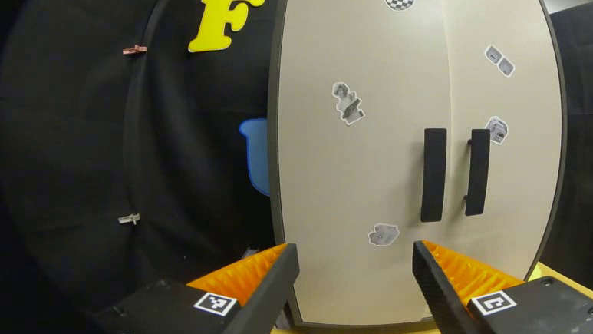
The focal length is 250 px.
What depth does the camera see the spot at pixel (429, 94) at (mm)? 315 mm
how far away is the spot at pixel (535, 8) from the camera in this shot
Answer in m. 0.206 m
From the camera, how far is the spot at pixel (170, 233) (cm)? 89.2 cm
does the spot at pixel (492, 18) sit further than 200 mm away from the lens yes
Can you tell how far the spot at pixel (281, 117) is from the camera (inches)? 15.0 in
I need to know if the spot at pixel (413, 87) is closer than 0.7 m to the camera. yes
